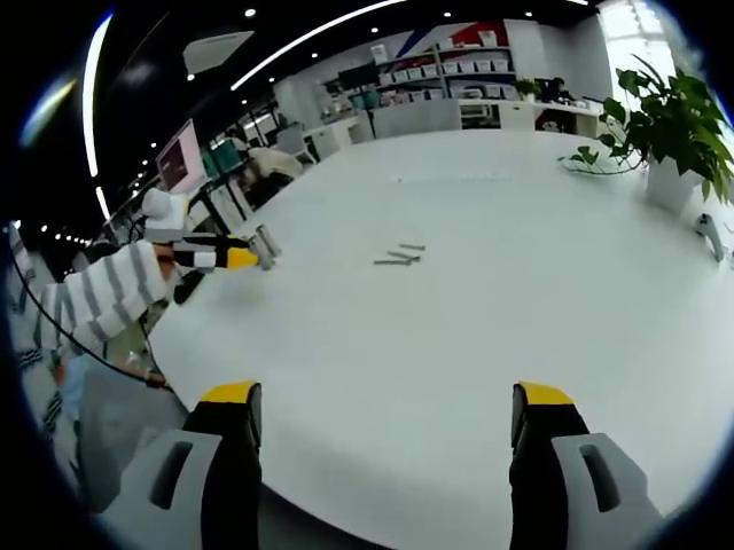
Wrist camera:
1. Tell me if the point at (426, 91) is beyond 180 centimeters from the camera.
yes
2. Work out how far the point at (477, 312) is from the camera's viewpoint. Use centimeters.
Roughly 22.8 centimeters from the viewpoint.
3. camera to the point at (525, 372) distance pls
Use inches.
Depth: 6.6 inches.
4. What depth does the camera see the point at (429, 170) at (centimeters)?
That's 54.3 centimeters.
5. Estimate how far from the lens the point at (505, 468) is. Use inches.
Close to 4.7 inches.
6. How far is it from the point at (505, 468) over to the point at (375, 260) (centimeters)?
About 28.8 centimeters, straight-line.
